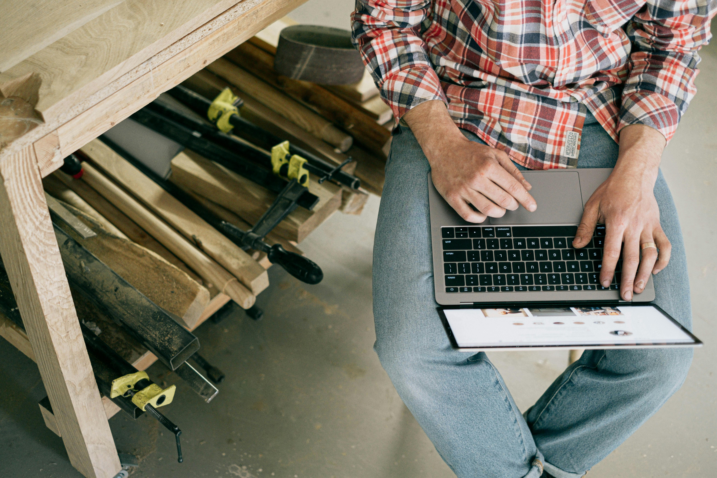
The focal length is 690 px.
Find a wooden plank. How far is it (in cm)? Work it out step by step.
Position in the image: (180, 217)
Edges: (87, 144), (267, 286)
Size in pixels = √((267 − 87)² + (286 − 144)²) = 229 px
Actual size ≈ 43.0 cm
Depth = focal length × actual size ÷ size in pixels = 690 × 43.0 ÷ 229 = 129.6 cm
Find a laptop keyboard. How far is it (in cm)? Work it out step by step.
Position in the image: (521, 259)
Edges: (444, 257), (622, 261)
Size in pixels = √((622 − 444)² + (261 − 257)²) = 178 px
Actual size ≈ 24.8 cm
Depth = focal length × actual size ÷ size in pixels = 690 × 24.8 ÷ 178 = 96.1 cm
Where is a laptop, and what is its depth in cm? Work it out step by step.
Position in the image: (538, 276)
Edges: (432, 239), (701, 342)
Size in pixels = √((701 − 432)² + (342 − 239)²) = 288 px
Actual size ≈ 39.6 cm
Depth = focal length × actual size ÷ size in pixels = 690 × 39.6 ÷ 288 = 94.9 cm
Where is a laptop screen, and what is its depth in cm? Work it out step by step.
Position in the image: (564, 326)
Edges: (448, 324), (697, 341)
Size in pixels = √((697 − 448)² + (341 − 324)²) = 250 px
Actual size ≈ 32.3 cm
Depth = focal length × actual size ÷ size in pixels = 690 × 32.3 ÷ 250 = 89.1 cm
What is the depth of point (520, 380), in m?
1.40
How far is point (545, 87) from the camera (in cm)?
104.6
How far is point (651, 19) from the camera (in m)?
0.98
